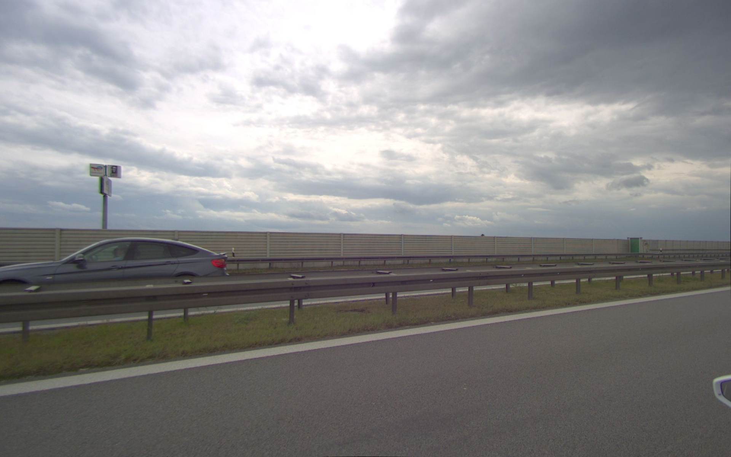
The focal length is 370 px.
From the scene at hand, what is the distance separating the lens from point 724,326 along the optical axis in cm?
638

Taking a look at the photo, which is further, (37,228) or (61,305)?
(37,228)

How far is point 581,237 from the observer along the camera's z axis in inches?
1566

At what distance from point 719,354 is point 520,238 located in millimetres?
31511

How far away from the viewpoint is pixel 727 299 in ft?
30.5

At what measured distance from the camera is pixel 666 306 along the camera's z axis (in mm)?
8097

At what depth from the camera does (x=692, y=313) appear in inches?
292

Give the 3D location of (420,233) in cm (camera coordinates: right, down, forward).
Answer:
(399, 14, 2889)

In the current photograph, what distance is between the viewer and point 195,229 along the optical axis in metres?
20.9

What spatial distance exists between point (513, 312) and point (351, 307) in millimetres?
3163

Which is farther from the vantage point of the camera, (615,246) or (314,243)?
(615,246)

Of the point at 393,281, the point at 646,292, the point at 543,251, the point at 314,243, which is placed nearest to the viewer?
the point at 393,281

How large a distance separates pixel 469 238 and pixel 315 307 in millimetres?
25824

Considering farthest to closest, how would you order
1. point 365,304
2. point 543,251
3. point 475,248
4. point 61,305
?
point 543,251, point 475,248, point 365,304, point 61,305

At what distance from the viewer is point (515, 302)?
810cm

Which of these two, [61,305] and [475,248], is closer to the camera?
[61,305]

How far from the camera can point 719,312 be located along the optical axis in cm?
770

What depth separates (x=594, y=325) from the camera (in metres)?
6.27

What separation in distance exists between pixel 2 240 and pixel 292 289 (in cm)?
1869

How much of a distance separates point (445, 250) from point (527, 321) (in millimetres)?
23861

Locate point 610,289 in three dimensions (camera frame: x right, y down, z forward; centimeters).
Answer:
(667, 153, 1032)

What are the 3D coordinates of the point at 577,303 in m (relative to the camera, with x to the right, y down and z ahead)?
(4.68, 1.55, 8.38)

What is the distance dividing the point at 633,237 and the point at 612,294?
1708 inches
